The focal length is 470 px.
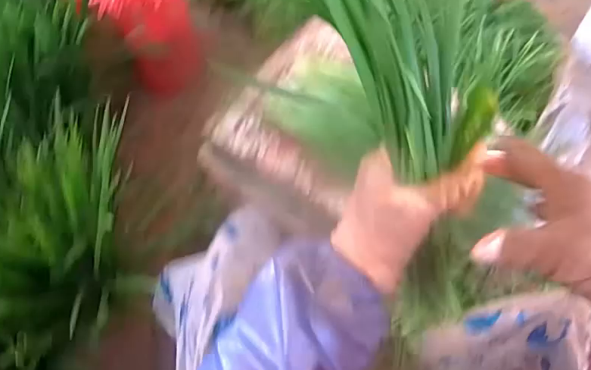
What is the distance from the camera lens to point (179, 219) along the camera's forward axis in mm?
946

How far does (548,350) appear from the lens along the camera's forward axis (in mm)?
429

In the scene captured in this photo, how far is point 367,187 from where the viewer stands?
318 mm

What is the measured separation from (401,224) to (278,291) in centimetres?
9.4

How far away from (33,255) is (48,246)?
24 mm

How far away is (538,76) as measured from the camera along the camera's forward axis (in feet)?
3.217

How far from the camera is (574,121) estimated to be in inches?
37.02

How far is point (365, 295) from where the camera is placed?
30.2cm

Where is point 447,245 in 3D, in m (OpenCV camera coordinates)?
(0.121, 0.048, 0.355)

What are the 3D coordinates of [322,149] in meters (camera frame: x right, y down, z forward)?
(0.041, -0.056, 0.733)

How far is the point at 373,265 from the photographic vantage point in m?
0.306

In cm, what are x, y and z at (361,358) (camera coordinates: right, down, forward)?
(4.3, 11.9, 30.3)

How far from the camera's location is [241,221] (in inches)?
24.62

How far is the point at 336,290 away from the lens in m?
0.299

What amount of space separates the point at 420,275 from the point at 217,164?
467 mm
